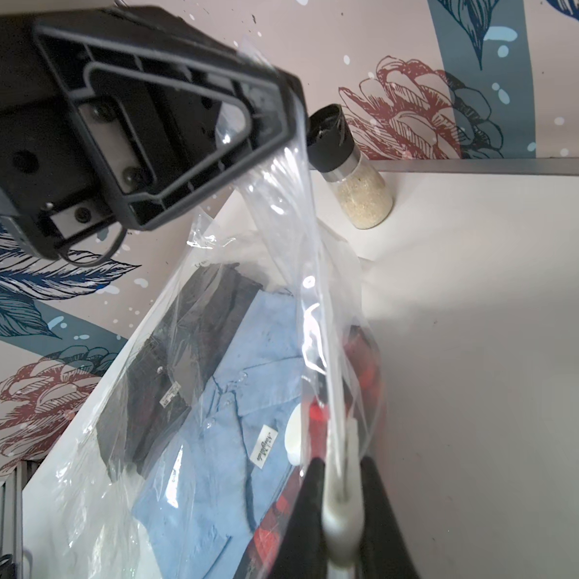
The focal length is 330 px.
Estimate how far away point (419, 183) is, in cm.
40.9
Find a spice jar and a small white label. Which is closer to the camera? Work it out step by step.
Spice jar: at (356, 183), depth ≈ 37.4 cm
Small white label: at (268, 433), depth ≈ 29.1 cm
Depths: 29.1 < 37.4
Closer: small white label
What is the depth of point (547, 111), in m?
0.340
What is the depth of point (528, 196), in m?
0.321
